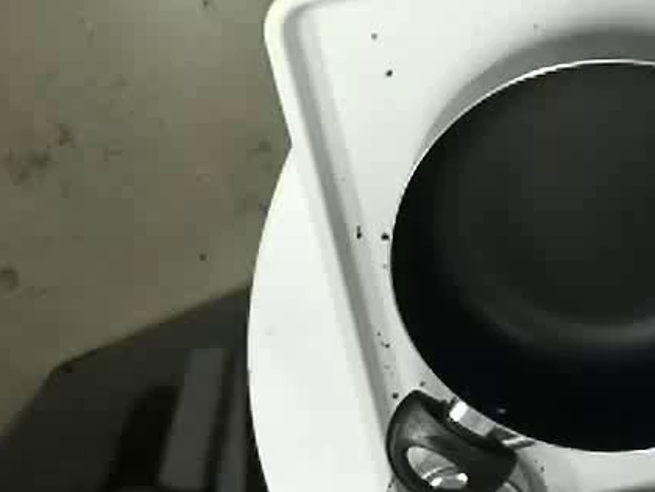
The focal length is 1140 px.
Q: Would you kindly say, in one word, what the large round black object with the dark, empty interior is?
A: Pot
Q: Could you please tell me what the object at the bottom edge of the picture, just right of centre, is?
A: A black handle
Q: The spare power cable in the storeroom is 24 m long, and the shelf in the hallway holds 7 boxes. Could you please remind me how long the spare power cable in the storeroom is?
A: 24 m long
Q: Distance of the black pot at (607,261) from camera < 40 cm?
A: no
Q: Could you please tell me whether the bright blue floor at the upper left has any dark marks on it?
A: The floor does have dark marks, but it is a dull greyish-brown rather than bright blue.
